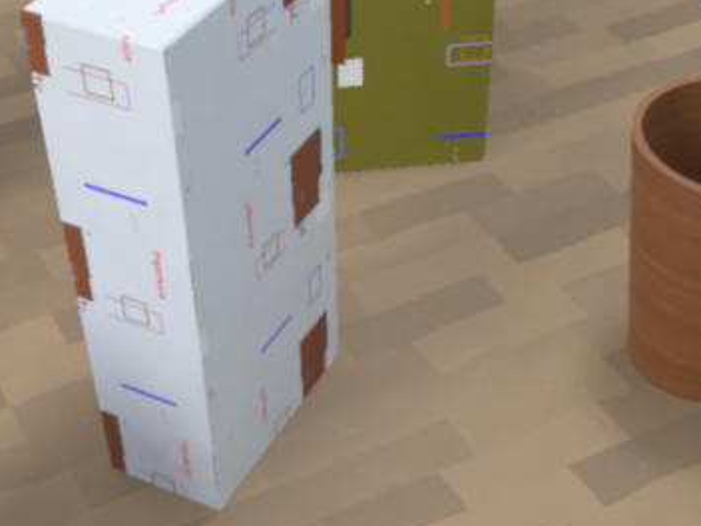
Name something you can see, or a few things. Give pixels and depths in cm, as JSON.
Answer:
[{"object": "box", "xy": [196, 180], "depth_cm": 33.8}]

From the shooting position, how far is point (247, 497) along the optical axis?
41.6 cm

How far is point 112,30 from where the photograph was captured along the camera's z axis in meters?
0.31

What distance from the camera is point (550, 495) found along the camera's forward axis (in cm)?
41.6

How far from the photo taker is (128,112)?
32.4cm

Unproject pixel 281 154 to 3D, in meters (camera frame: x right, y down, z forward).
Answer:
(-0.020, -0.032, 0.379)

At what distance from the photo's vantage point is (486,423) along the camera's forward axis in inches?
17.37

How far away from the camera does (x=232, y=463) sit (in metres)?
0.41

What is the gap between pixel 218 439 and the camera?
39.5cm

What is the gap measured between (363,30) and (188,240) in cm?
20.1

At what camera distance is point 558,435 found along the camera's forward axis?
1.432 feet

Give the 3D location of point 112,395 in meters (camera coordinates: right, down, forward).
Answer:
(-0.075, 0.042, 0.401)
